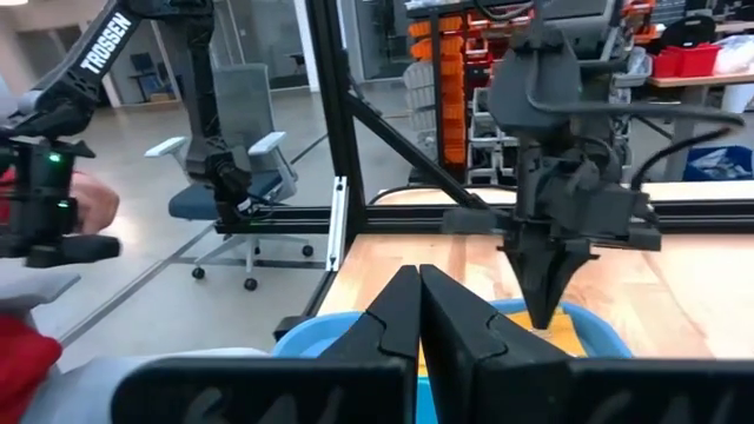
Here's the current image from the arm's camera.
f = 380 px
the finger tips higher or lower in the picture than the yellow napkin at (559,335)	higher
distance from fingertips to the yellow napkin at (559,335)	338 millimetres
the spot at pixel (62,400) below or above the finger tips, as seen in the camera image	below
